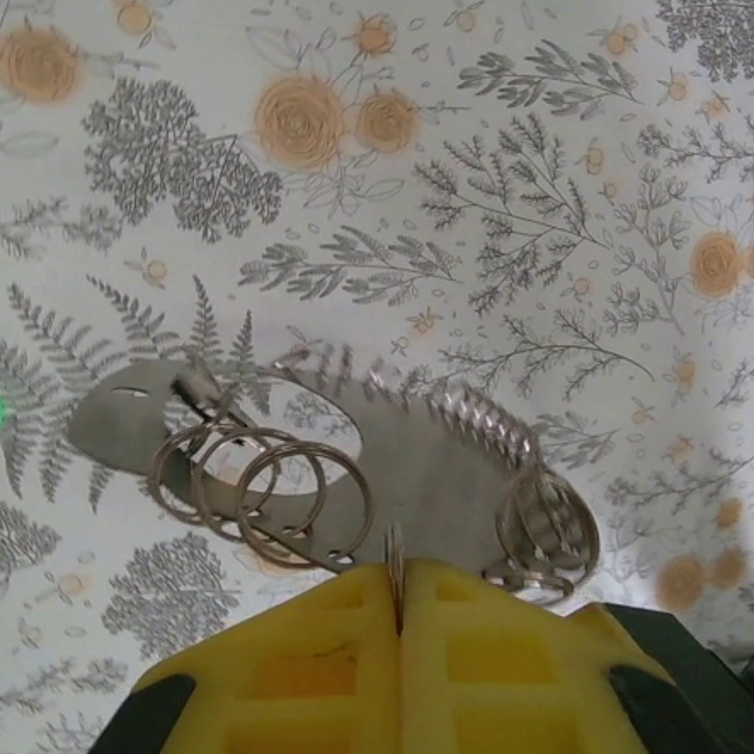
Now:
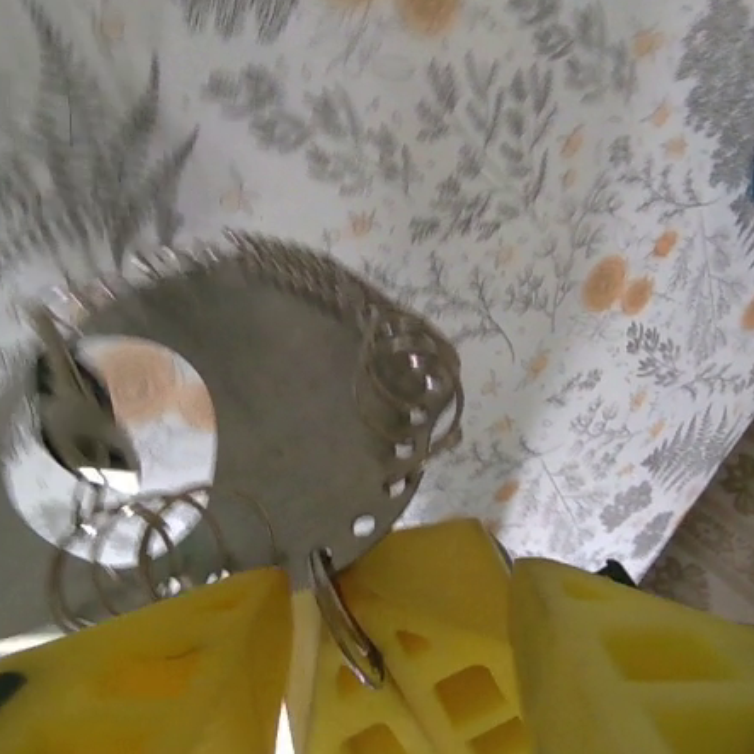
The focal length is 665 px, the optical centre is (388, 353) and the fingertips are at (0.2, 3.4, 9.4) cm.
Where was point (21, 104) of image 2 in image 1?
[121, 357]
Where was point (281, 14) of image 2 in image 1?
[273, 199]
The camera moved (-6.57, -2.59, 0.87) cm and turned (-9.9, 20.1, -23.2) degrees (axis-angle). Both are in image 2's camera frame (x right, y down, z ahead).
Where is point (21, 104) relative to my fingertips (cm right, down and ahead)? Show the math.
In image 1: (121, 357)
Lens distortion: small
With the camera's turn undone = (121, 357) rotated by (9.9, -20.1, 23.2) degrees = (-164, 37)
Parallax in x = -164 - 21 = -185 px
Pixels from centre = -164 - 388 = -552 px
Depth = (focal length * move right - pixels from centre * move ahead) / parallax = (665 * (-6.57) - (-552) * 0.87) / (-185) = (-4369.05 - (-480.24)) / (-185) = -3888.81 / (-185) = 21.0 cm
Right of the camera ~ -11.8 cm
Down from the camera ~ -8.0 cm
Offset = (right, down, depth) - fingertips = (-11.8, -8.0, 21.0) - (0.2, 3.4, 9.4) = (-12.0, -11.4, 11.6) cm
If I closed now, would that point be between the fingertips? no
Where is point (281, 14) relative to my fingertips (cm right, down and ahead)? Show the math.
In image 1: (273, 199)
Lens distortion: small
With the camera's turn undone = (273, 199) rotated by (9.9, -20.1, 23.2) degrees = (110, -46)
Parallax in x = 110 - 281 = -171 px
Pixels from centre = 110 - 388 = -278 px
Depth = (focal length * move right - pixels from centre * move ahead) / parallax = (665 * (-6.57) - (-278) * 0.87) / (-171) = (-4369.05 - (-241.86)) / (-171) = -4127.19 / (-171) = 24.1 cm
Right of the camera = (x - centre x) * depth / focal length = (281 - 388) * 24.1 / 665 = -3.9 cm
Down from the camera = (y - centre y) * depth / focal length = (14 - 353) * 24.1 / 665 = -12.3 cm
Offset = (right, down, depth) - fingertips = (-3.9, -12.3, 24.1) - (0.2, 3.4, 9.4) = (-4.1, -15.7, 14.7) cm
If I closed now, would that point be between the fingertips? no
